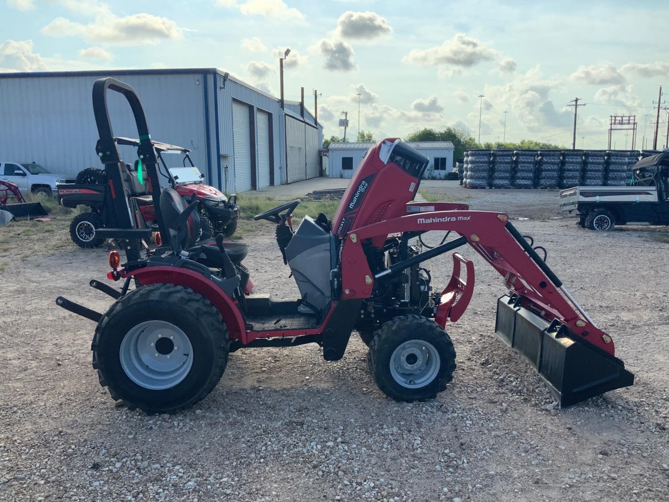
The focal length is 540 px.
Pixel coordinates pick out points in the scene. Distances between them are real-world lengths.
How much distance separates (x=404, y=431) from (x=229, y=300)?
153 cm

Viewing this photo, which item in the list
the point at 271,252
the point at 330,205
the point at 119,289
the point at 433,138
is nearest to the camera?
the point at 119,289

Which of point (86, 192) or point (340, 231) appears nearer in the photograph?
point (340, 231)

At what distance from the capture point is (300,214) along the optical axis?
50.0 feet

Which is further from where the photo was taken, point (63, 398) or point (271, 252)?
point (271, 252)

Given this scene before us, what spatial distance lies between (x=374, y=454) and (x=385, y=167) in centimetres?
203

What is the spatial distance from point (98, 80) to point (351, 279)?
89.8 inches

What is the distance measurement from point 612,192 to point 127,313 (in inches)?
516

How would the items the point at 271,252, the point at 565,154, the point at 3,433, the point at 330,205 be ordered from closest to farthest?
the point at 3,433
the point at 271,252
the point at 330,205
the point at 565,154

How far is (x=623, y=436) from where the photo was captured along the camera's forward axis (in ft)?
11.7

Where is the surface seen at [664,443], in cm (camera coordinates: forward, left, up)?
(349, -213, -124)

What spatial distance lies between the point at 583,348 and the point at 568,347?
115mm

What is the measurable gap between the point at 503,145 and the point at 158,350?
6296cm

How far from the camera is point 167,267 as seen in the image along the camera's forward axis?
387 centimetres

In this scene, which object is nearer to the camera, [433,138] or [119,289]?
[119,289]

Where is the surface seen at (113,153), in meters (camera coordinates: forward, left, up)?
(3.81, 1.56, 0.69)

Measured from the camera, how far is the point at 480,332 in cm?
567

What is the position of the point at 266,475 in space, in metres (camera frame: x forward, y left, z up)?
(3.19, 0.40, -1.33)

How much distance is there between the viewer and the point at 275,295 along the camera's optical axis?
702 cm

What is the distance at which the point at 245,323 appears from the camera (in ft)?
13.4

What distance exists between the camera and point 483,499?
117 inches

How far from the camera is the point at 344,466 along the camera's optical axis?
3277 mm

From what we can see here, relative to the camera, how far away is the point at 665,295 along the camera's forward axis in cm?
717
